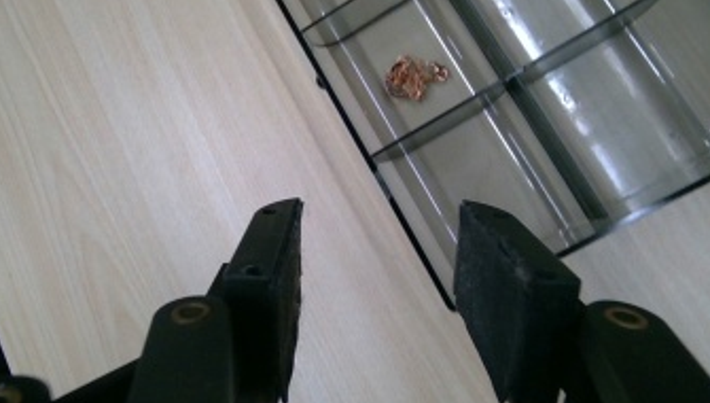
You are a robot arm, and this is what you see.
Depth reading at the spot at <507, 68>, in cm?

19 cm

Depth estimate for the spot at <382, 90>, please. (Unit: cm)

20 cm

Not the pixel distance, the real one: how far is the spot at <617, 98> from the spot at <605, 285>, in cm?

7 cm

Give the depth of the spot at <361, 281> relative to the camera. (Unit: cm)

20 cm

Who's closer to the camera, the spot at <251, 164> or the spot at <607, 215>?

The spot at <607, 215>

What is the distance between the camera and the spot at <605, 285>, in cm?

18 cm

